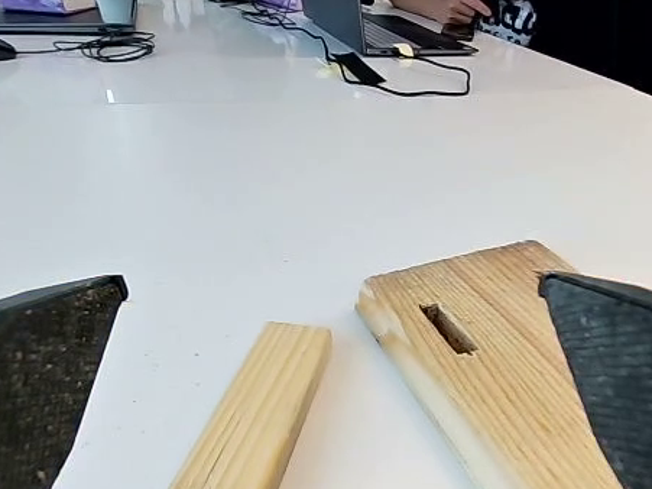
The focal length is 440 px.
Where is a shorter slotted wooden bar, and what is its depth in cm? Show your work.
Location: (243, 453)
Edges: (200, 437), (279, 482)
Size in pixels = √((279 − 200)² + (482 − 437)²) = 91 px
Real size ≈ 3.6 cm
Distance from the camera = focal length × real size / size in pixels = 440 × 3.6 / 91 = 17.4 cm
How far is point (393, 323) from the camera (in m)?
0.225
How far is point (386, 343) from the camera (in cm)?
23.4
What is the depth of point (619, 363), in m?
0.072
